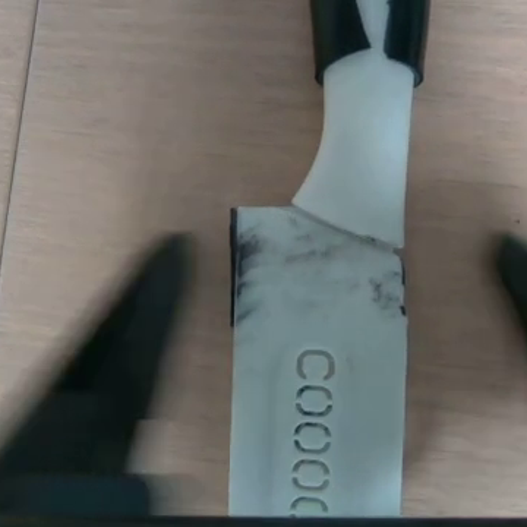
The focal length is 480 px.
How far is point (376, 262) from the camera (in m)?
0.121
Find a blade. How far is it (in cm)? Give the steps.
Position in the image: (316, 337)
Opposite edges: (233, 361), (406, 363)
Span in the image = sqrt((406 - 233)^2 + (363 - 361)^2) = 173 px
True span: about 4.4 cm
Depth = focal length * true span / span in the image = 480 * 4.4 / 173 = 12.2 cm
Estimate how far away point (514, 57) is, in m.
0.140
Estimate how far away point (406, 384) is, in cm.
13.2
